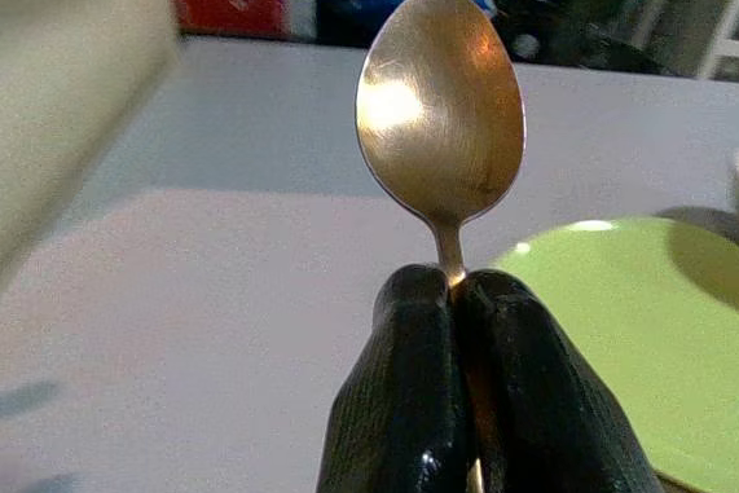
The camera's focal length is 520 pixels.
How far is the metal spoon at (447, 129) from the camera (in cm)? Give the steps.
Physical span ≈ 4.2 cm
Edge pixels: (377, 179), (515, 82)
Span in the image = √((515 - 377)² + (179 - 82)²) = 169 px
Depth = focal length · physical span / span in the image = 520 · 4.2 / 169 = 12.9 cm
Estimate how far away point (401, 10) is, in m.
0.121
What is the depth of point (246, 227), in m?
0.343
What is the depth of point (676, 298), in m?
0.321
